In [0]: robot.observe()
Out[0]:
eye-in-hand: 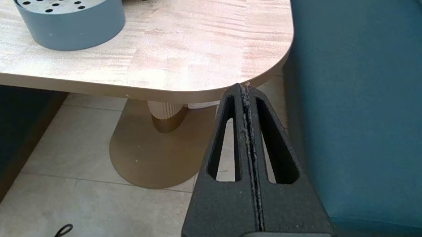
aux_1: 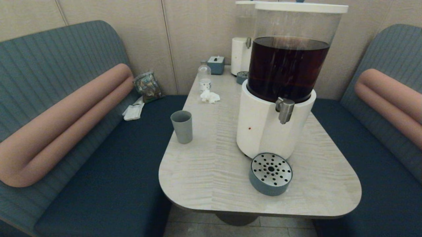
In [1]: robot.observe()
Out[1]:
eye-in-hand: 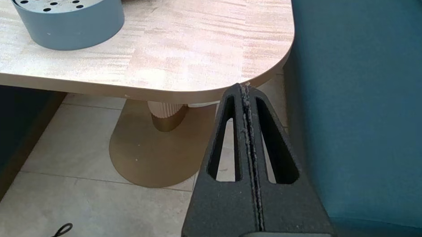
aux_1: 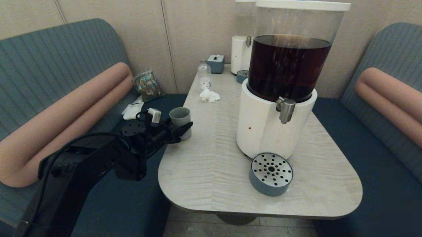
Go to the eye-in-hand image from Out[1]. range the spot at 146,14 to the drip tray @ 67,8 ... 11.1 centimetres
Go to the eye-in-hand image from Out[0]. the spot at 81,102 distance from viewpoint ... 127.4 centimetres
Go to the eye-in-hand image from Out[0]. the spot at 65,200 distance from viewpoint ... 100.6 centimetres
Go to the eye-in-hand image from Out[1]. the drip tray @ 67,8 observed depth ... 32.1 centimetres
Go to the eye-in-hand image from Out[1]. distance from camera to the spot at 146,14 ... 40.5 centimetres
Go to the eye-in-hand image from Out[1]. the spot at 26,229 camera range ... 94.1 centimetres
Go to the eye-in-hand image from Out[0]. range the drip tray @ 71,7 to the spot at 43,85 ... 9.4 centimetres
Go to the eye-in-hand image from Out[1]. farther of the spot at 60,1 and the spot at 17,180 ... the spot at 17,180
